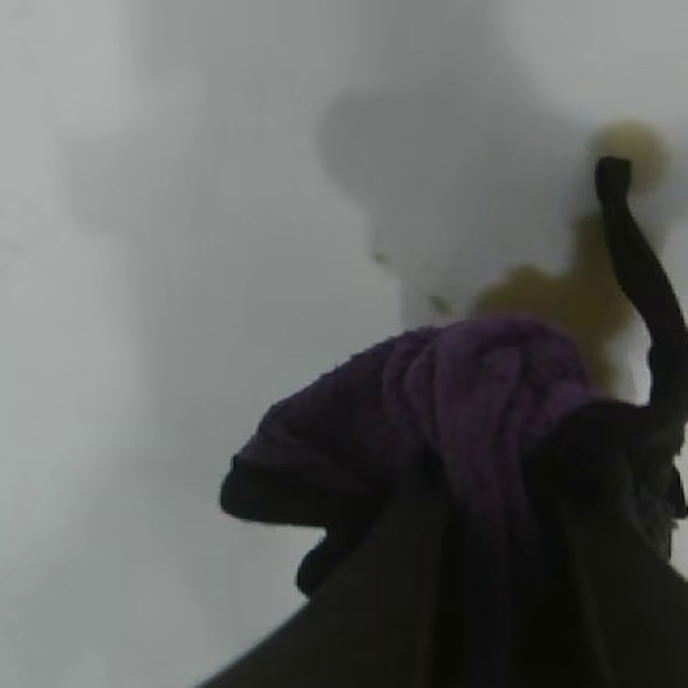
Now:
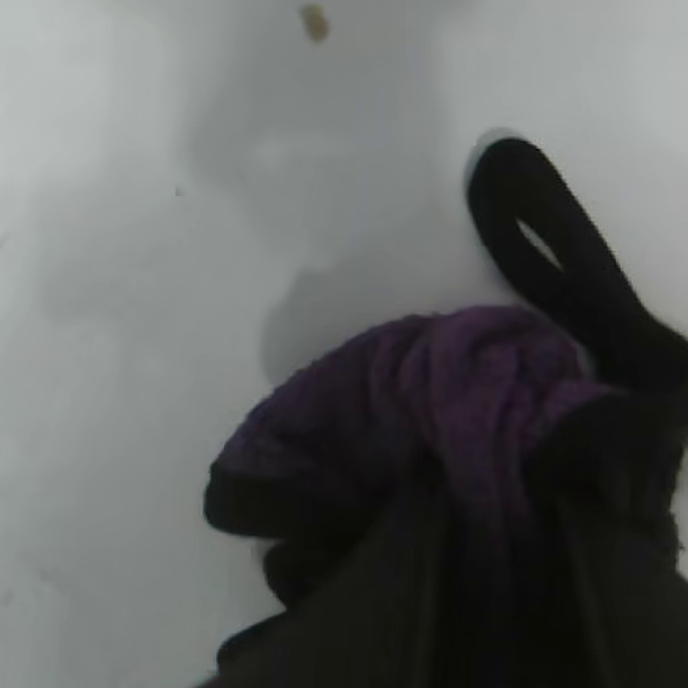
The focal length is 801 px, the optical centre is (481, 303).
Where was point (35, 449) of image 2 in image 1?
[5, 155]
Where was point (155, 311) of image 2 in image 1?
[63, 36]
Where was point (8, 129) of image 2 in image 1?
out of view
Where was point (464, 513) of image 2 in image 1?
on the gripper
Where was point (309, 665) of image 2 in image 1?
on the gripper
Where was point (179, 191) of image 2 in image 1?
out of view
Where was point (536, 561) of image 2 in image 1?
on the gripper
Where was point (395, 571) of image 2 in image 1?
on the gripper
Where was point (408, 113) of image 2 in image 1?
out of view
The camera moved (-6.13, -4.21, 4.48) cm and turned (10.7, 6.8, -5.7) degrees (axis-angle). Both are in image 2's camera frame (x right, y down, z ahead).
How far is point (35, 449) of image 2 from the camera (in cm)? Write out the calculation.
Match in image 1: (5, 155)
Lens distortion: small
With the camera's turn undone = (5, 155) rotated by (-10.7, -6.8, 5.7) degrees = (-109, 247)
Disparity in y = 247 - 449 = -202 px
Pixels from centre = 247 - 303 = -56 px
Depth = (focal length * move down - pixels from centre * move ahead) / disparity = (801 * (-4.21) - (-56) * 4.48) / (-202) = (-3372.21 - (-250.88)) / (-202) = -3121.33 / (-202) = 15.5 cm
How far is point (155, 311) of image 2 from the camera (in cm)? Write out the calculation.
Match in image 1: (63, 36)
Lens distortion: small
With the camera's turn undone = (63, 36) rotated by (-10.7, -6.8, 5.7) degrees = (-19, 137)
Disparity in x = -19 - 155 = -174 px
Pixels from centre = -19 - 481 = -500 px
Depth = (focal length * move right - pixels from centre * move ahead) / disparity = (801 * (-6.13) - (-500) * 4.48) / (-174) = (-4910.13 - (-2240)) / (-174) = -2670.13 / (-174) = 15.3 cm
